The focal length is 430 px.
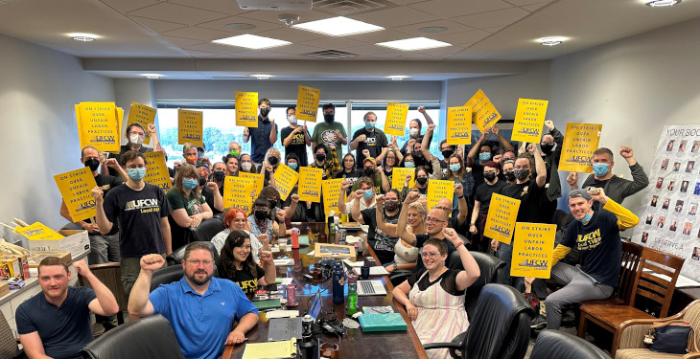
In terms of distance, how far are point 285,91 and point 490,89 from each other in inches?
168

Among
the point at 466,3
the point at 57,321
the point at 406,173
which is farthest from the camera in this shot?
the point at 406,173

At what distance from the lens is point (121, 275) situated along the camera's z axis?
4449 millimetres

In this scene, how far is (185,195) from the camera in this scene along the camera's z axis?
4703mm

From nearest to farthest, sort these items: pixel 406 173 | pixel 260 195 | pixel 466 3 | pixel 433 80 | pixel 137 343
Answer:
pixel 137 343 → pixel 466 3 → pixel 260 195 → pixel 406 173 → pixel 433 80

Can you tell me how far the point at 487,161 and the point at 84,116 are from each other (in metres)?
5.30

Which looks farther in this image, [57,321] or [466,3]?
[466,3]

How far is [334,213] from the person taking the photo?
18.7 ft

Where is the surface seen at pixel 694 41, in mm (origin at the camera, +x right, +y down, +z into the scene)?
(3719, -1490, 4633)

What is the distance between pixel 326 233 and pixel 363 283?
1.70 m

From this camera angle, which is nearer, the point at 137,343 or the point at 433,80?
the point at 137,343

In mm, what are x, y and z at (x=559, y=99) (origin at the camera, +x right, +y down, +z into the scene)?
(3614, -1389, 7406)

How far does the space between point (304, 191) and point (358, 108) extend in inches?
178

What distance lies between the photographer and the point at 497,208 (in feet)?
14.6

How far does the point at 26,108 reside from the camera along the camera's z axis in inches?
221

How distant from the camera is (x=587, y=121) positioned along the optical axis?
6523 mm

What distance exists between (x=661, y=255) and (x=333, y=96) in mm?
6937

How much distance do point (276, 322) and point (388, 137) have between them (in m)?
7.96

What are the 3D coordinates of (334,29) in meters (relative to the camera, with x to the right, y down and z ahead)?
(-0.19, -1.76, 5.02)

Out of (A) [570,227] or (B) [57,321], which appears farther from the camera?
(A) [570,227]

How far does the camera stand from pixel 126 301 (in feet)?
15.1

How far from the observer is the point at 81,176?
14.5 ft

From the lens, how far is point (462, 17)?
14.5 feet
